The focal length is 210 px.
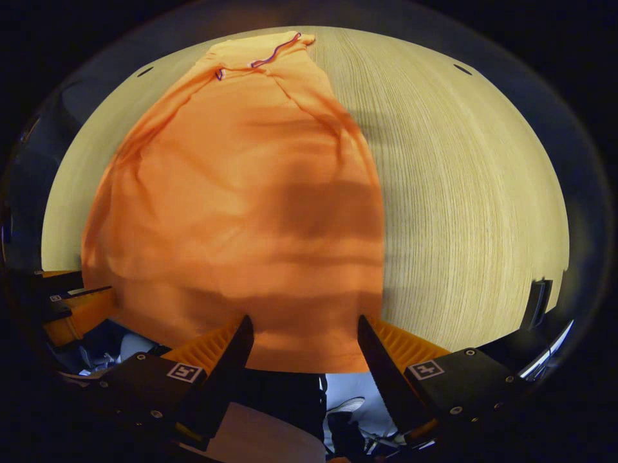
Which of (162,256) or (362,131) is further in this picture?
(362,131)

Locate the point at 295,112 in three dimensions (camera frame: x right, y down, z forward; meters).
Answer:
(-0.010, -0.122, 0.157)

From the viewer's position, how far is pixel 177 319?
0.134 m

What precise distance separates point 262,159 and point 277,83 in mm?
114

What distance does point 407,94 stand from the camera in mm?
172

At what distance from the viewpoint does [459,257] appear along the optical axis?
0.468 ft

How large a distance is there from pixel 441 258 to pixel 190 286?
205mm

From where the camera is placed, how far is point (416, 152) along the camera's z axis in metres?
0.157

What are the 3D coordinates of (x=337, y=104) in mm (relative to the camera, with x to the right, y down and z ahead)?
(28, -135, 158)

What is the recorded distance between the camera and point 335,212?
14.6 cm

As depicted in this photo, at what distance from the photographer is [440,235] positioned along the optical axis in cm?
14.6

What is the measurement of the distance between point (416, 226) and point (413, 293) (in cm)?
6.0

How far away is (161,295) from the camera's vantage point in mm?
137

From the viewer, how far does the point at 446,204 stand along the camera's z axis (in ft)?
0.490

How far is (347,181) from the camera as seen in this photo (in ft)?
0.483

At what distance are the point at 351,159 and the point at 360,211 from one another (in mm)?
47

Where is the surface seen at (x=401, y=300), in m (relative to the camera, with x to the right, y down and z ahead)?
(0.072, 0.060, 0.141)

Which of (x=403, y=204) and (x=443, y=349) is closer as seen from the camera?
(x=443, y=349)

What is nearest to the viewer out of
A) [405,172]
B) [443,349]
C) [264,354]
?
[443,349]

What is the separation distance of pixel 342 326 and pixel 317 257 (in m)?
0.063

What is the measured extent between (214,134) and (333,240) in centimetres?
14.8

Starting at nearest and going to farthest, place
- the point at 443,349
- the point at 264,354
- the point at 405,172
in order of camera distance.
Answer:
the point at 443,349
the point at 264,354
the point at 405,172

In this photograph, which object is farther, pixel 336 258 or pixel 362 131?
pixel 362 131
